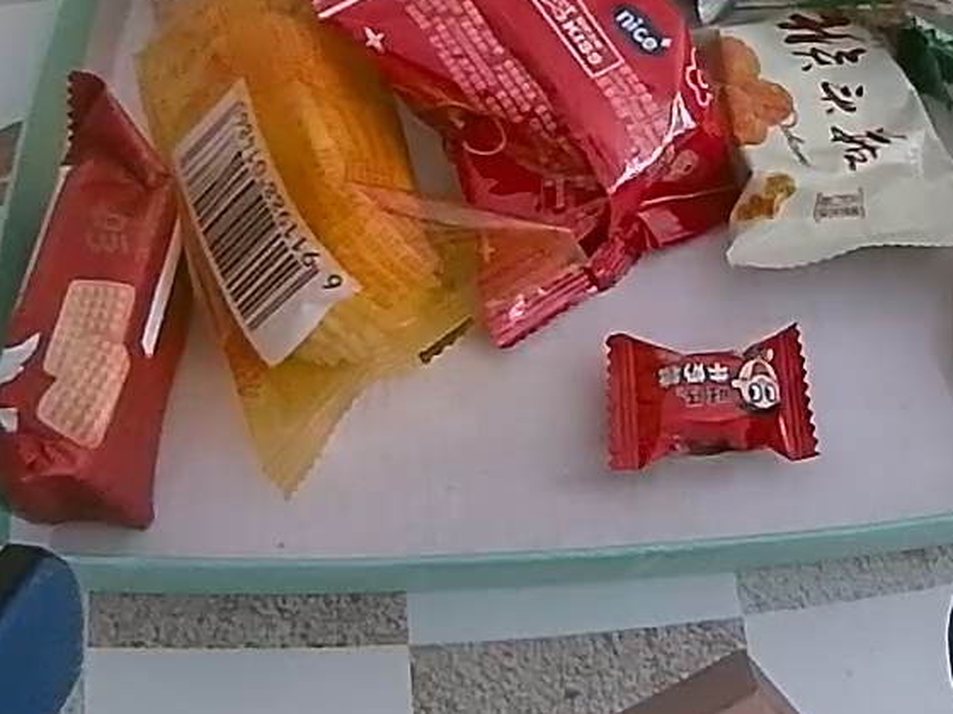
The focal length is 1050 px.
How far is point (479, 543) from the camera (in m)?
0.202
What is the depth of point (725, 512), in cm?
20.6
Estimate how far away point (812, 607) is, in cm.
19.6
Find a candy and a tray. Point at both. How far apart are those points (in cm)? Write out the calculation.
Candy: at (673, 403), depth ≈ 20.3 cm
Tray: at (465, 473), depth ≈ 21.0 cm
Gap in the image plane ≈ 4.4 cm
Depth gap = 21.0 − 20.3 = 0.7 cm
Straight-line distance = √(gap in the image plane² + depth gap²) = √(4.4² + 0.7²) = 4.5 cm
